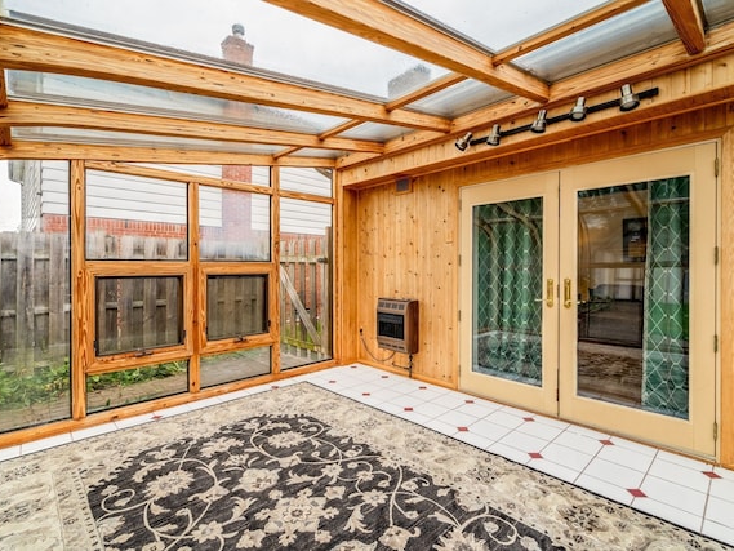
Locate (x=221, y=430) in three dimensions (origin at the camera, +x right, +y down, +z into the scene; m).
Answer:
(-1.20, 1.28, 3.17)

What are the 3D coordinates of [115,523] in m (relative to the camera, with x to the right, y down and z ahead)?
(-1.34, 1.32, 2.05)

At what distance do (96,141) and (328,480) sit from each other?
328 centimetres

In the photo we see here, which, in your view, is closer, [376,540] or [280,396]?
[376,540]

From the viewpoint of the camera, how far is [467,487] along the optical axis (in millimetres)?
2349

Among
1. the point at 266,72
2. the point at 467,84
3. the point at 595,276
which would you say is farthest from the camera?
the point at 595,276

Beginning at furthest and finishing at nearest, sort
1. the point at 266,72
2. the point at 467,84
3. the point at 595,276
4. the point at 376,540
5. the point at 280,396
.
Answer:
the point at 280,396 > the point at 595,276 > the point at 467,84 > the point at 266,72 > the point at 376,540

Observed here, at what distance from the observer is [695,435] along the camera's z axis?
2688 millimetres

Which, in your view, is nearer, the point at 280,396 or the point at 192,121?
the point at 192,121

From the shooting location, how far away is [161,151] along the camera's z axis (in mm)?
3665

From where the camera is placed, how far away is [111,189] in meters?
3.50

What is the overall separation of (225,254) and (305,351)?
1.65 m

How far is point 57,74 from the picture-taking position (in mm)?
2005

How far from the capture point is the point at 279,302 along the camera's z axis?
4623 mm

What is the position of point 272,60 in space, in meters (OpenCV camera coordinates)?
(-0.53, -1.21, 2.15)

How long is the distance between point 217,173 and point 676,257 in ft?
13.9

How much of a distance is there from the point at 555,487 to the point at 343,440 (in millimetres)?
1492

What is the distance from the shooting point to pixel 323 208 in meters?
5.15

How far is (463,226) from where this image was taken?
13.7ft

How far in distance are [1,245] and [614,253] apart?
16.1ft

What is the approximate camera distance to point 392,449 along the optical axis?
9.29 feet

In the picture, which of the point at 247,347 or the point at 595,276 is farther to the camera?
the point at 247,347

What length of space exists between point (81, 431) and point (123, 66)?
289 cm
